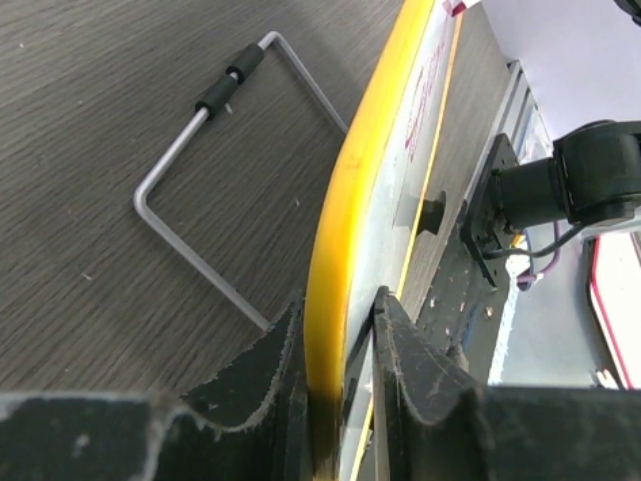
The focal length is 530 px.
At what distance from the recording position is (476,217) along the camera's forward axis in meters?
0.47

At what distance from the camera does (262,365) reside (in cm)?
9.3

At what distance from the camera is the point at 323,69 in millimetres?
345

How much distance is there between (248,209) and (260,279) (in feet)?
0.12

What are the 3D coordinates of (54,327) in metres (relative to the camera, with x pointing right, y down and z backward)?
(-0.090, 0.029, -0.185)

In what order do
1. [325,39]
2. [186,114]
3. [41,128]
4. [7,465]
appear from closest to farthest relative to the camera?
[7,465], [41,128], [186,114], [325,39]

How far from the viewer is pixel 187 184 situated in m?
0.24

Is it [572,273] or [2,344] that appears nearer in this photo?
[2,344]

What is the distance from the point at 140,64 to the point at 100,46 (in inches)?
0.70

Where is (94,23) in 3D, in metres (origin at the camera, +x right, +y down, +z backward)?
(-0.092, -0.089, -0.222)

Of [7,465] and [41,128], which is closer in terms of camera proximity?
[7,465]

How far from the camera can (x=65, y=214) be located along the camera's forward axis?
7.71 inches

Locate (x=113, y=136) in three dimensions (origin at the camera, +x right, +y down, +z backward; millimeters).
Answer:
(-83, -42, -217)

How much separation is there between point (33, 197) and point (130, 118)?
55 millimetres

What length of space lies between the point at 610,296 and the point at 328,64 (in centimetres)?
67.3

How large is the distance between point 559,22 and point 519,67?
0.07 m

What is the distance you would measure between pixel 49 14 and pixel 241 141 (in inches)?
3.87

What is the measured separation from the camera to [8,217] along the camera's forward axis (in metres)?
0.18

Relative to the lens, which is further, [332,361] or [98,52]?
[98,52]

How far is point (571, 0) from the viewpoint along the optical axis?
0.65 m

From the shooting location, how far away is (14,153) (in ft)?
0.61

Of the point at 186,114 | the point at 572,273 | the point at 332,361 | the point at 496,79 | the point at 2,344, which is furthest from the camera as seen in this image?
the point at 572,273

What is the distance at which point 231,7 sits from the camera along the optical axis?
28.9cm
